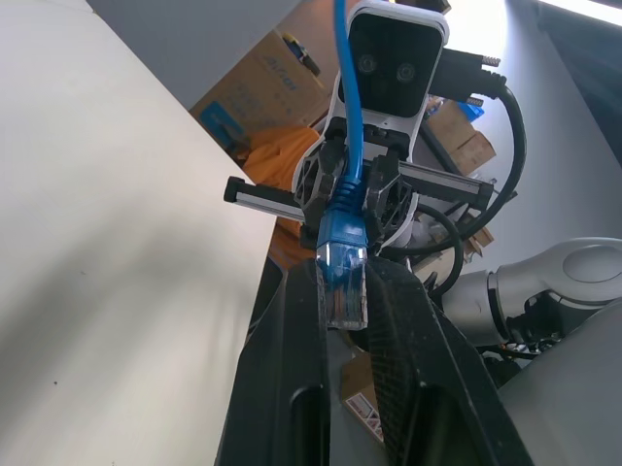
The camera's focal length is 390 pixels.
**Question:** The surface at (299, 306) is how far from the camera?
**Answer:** Approx. 71 mm

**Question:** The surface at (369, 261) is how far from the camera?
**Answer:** Approx. 96 mm

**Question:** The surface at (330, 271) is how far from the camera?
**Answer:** Approx. 99 mm

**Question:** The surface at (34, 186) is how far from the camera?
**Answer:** Approx. 260 mm

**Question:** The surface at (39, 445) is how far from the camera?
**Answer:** Approx. 175 mm

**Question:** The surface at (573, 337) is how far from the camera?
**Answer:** Approx. 264 mm

